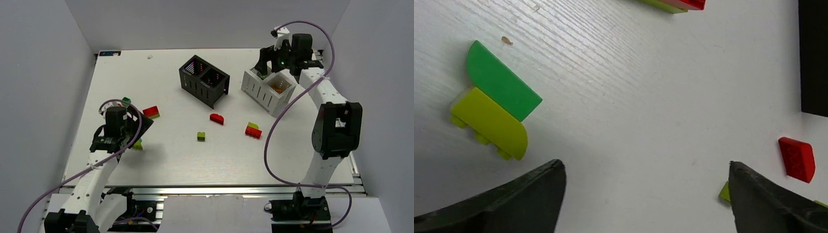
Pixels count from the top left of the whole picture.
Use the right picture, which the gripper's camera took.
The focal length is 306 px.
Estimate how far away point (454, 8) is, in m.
0.178
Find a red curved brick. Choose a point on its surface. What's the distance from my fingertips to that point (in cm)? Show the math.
Where the fingertips would meet: at (645, 167), depth ≈ 14.9 cm
Red curved brick: at (798, 158), depth ≈ 37.7 cm
Forward = object depth - fingertip depth = 37.7 - 14.9 = 22.8 cm
Right of the fingertips ≈ 18.1 cm
Down from the fingertips ≈ 1.5 cm
Distance = √(forward² + right² + down²) = √(22.8² + 18.1² + 1.5²) = 29.1 cm
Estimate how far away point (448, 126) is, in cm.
19.0
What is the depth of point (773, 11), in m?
0.323
